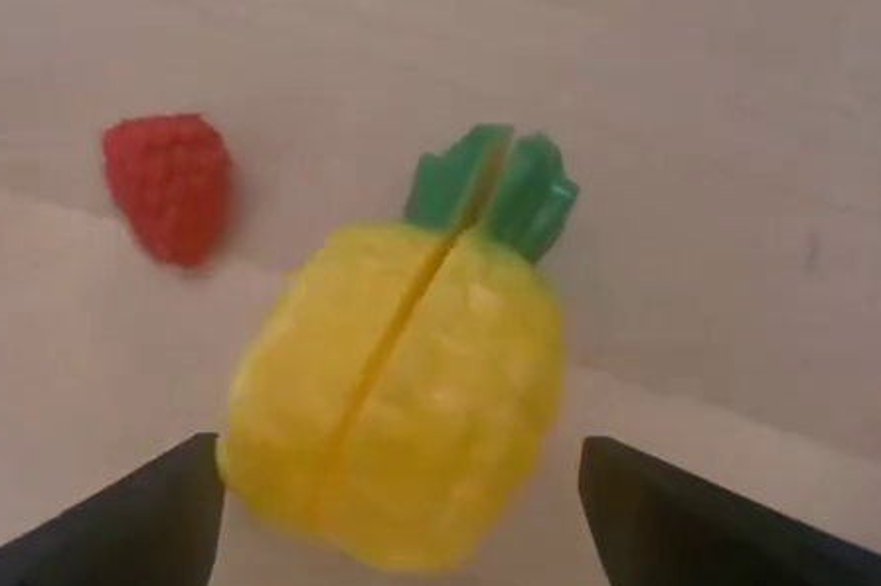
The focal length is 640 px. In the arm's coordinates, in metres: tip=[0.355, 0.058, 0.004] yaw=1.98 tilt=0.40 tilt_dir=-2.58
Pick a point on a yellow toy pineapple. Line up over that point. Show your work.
Yellow toy pineapple: at (392, 419)
Going straight down, the gripper lands at: (415, 457)
Error right in the picture ≈ -0.004 m
Error up in the picture ≈ 0.008 m
Picture right, in the arm's axes = (cos(yaw), sin(yaw)) = (cos(1.98), sin(1.98)) = (-0.398, 0.917)
Picture up, in the arm's axes = (-sin(yaw), cos(yaw)) = (-0.917, -0.398)
Move = error right × picture right + error up × picture up = -0.004 × (-0.398, 0.917) + 0.008 × (-0.917, -0.398) = (-0.006, -0.007) m
Target = tip + move = (0.355, 0.058) + (-0.006, -0.007) = (0.349, 0.051) m
Distance to move = √((-0.006)² + (-0.007)²) = 0.009 m
Lined up before moving (within 0.02 m)? 0.009 < 0.02, so yes
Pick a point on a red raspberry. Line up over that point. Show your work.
Red raspberry: at (166, 188)
Going straight down, the gripper lands at: (415, 457)
Error right in the picture ≈ -0.045 m
Error up in the picture ≈ 0.048 m
Picture right, in the arm's axes = (cos(yaw), sin(yaw)) = (cos(1.98), sin(1.98)) = (-0.398, 0.917)
Picture up, in the arm's axes = (-sin(yaw), cos(yaw)) = (-0.917, -0.398)
Move = error right × picture right + error up × picture up = -0.045 × (-0.398, 0.917) + 0.048 × (-0.917, -0.398) = (-0.026, -0.060) m
Target = tip + move = (0.355, 0.058) + (-0.026, -0.060) = (0.329, -0.002) m
Distance to move = √((-0.026)² + (-0.060)²) = 0.065 m
Lined up before moving (within 0.02 m)? 0.065 ≥ 0.02, so no
